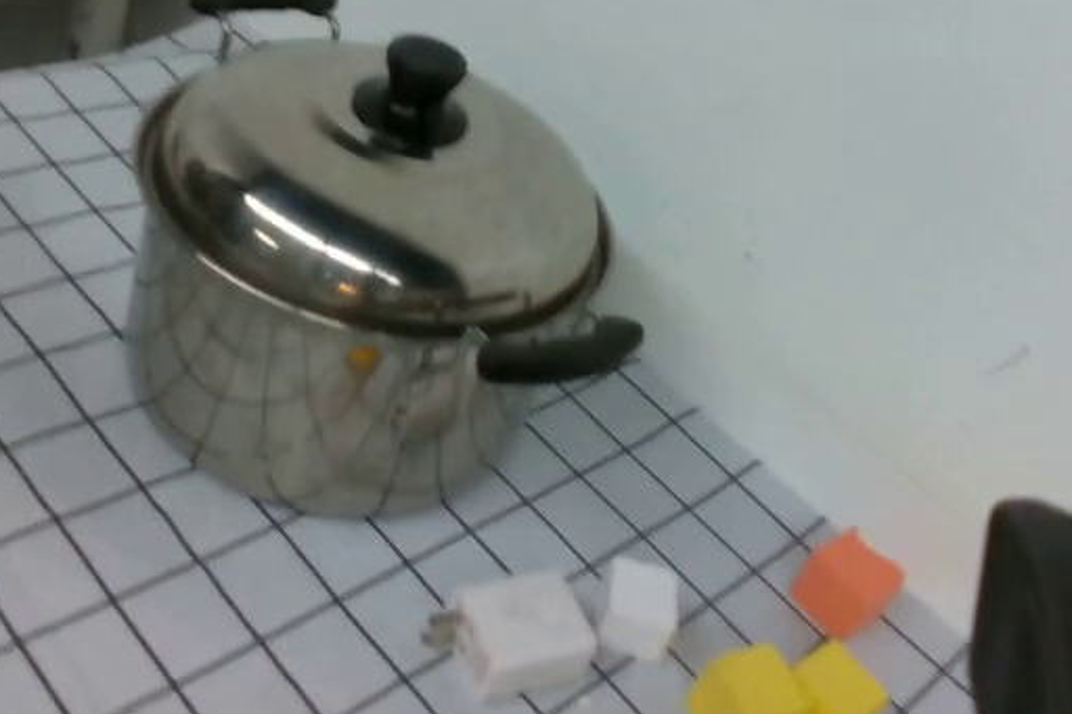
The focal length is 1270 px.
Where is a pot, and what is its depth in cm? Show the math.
Location: (302, 392)
Edge pixels: (139, 174), (581, 376)
Size in the image = √((581 − 139)² + (376 − 174)²) = 486 px
Physical size ≈ 21.4 cm
Depth = focal length × physical size / size in the image = 1270 × 21.4 / 486 = 55.9 cm
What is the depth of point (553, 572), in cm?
56.9
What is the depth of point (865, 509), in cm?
68.4
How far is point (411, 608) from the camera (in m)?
0.564
